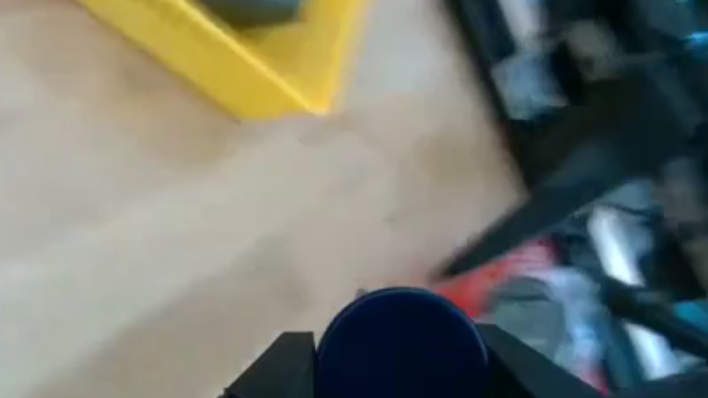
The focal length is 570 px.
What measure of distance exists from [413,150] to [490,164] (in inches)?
4.25

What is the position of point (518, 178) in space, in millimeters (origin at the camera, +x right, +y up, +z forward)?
(153, 18, 537)

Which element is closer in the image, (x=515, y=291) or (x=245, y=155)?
(x=245, y=155)

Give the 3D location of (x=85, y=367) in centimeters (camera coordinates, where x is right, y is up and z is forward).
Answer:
(-11.1, -7.0, 22.8)

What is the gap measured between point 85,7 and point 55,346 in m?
0.156

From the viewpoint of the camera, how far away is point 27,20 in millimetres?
250

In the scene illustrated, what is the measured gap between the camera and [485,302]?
0.367 m

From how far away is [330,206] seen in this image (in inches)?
13.88

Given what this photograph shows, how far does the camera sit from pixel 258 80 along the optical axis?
274mm

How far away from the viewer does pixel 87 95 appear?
0.261 m

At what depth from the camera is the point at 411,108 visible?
0.441m

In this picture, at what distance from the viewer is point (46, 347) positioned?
0.220 metres

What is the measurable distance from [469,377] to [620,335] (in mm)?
561

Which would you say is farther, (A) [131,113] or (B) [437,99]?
(B) [437,99]

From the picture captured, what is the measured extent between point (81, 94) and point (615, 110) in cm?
22.0

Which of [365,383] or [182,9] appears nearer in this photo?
[365,383]

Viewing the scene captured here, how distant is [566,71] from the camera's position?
0.204 metres

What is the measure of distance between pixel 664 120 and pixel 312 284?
0.216 metres

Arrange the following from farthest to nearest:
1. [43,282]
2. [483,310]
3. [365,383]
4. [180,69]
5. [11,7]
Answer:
[483,310], [180,69], [11,7], [43,282], [365,383]

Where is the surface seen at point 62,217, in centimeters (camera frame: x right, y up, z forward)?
(-12.3, -0.8, 23.9)

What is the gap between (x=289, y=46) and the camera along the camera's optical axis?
1.077ft

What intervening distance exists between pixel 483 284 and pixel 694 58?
0.748ft

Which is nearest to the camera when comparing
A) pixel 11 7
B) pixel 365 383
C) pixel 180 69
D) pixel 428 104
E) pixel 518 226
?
pixel 365 383
